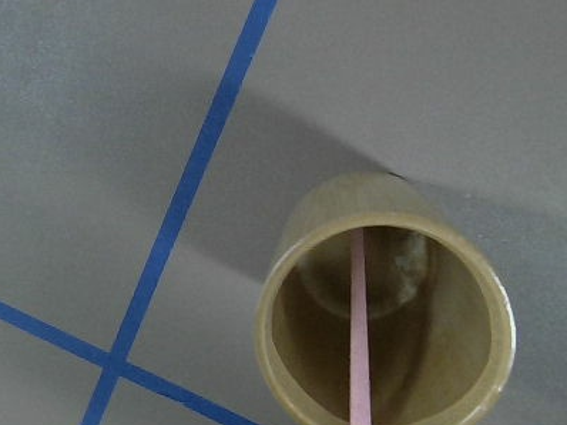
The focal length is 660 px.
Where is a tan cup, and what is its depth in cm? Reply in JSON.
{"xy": [440, 327], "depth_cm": 26.7}
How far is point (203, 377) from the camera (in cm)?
36.0
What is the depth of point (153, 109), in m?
0.328
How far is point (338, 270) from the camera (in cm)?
32.3
